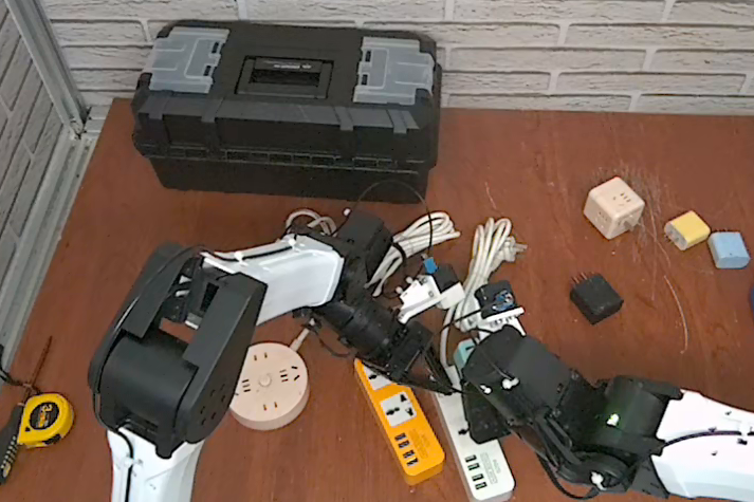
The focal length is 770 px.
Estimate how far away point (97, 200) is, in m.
1.128
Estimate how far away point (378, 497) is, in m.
0.859
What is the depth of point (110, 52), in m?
1.182
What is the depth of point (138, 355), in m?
0.557
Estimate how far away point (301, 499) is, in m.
0.859
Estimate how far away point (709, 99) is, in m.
1.261
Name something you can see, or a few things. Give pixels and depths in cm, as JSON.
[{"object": "black plastic toolbox", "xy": [278, 112], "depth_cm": 100.0}]
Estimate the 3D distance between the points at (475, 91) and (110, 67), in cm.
58.1
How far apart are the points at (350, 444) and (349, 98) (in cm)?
43.4
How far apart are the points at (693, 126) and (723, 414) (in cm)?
77.2
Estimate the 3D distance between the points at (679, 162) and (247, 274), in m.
0.808
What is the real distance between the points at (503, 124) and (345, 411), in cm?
53.7
